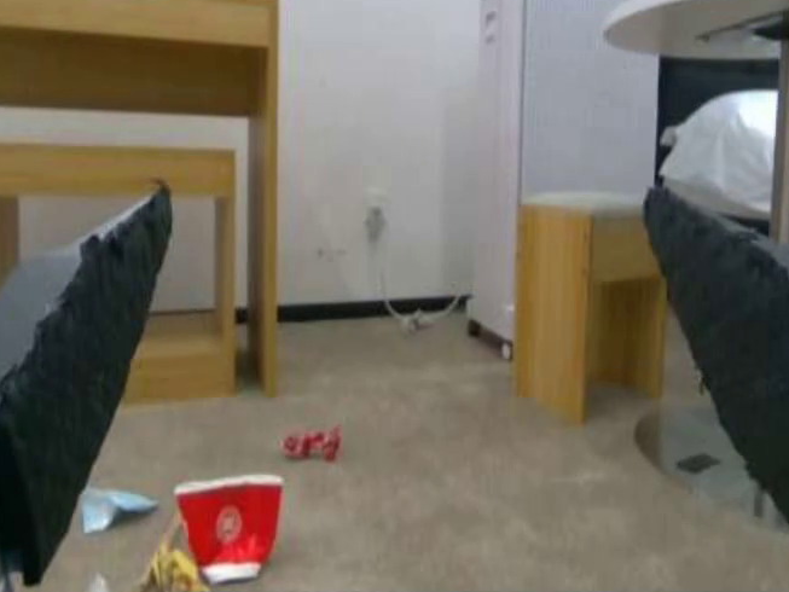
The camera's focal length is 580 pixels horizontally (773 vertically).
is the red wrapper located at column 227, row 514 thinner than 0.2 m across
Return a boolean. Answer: True
